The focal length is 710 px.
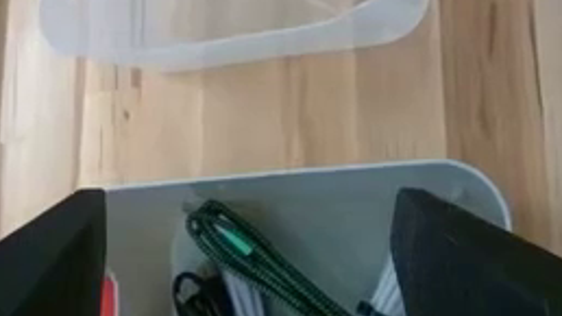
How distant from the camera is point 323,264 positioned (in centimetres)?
36.6

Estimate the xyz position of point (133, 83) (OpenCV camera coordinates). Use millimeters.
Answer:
(-93, -46, 432)

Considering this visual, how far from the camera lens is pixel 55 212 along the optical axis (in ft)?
0.311

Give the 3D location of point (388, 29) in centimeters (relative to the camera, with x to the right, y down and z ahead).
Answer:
(5.3, -6.5, 35.9)

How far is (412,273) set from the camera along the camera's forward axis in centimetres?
10.2

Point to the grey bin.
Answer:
(456, 190)

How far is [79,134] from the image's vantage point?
0.443m

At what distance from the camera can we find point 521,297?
7.6 centimetres

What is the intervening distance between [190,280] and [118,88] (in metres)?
0.133

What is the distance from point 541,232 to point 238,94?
171 mm

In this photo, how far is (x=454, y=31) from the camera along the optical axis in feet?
1.188

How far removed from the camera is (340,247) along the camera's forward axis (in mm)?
364

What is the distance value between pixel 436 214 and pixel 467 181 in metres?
0.191

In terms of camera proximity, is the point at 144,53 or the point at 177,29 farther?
the point at 177,29

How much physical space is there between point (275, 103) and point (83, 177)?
0.447 ft

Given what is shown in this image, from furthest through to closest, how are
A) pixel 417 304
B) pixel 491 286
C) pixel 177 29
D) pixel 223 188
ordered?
pixel 177 29
pixel 223 188
pixel 417 304
pixel 491 286

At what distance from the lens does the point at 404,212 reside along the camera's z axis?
0.106 m
